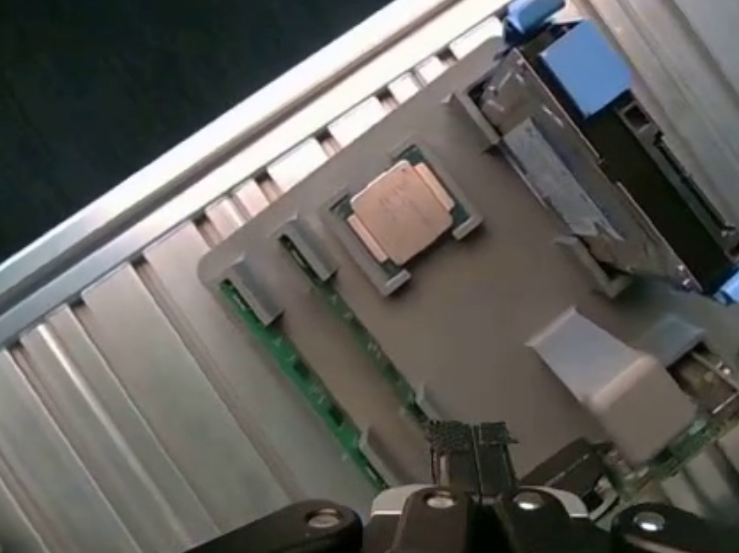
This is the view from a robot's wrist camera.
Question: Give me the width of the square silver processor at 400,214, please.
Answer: 0.049 metres

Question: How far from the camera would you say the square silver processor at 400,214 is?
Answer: 0.356 metres

